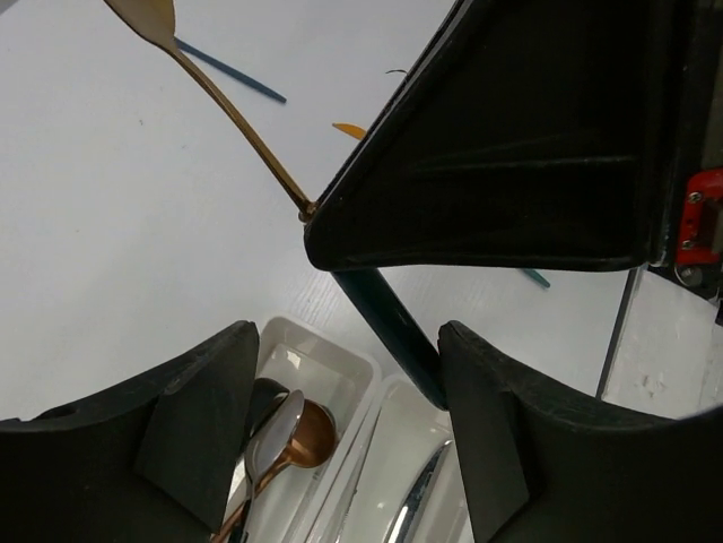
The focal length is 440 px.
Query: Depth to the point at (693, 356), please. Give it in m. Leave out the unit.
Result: 0.422
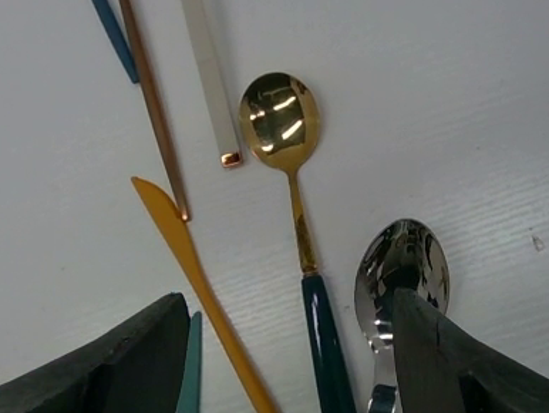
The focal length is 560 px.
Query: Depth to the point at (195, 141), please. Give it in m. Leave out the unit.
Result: 0.301
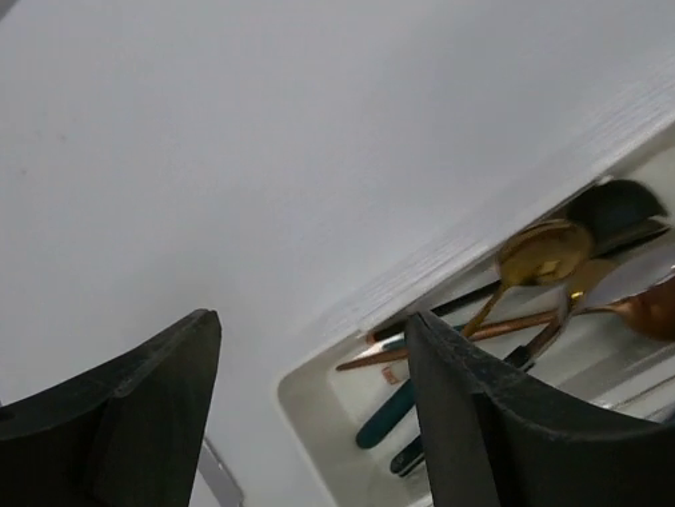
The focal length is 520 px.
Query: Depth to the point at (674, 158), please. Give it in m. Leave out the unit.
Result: 0.275
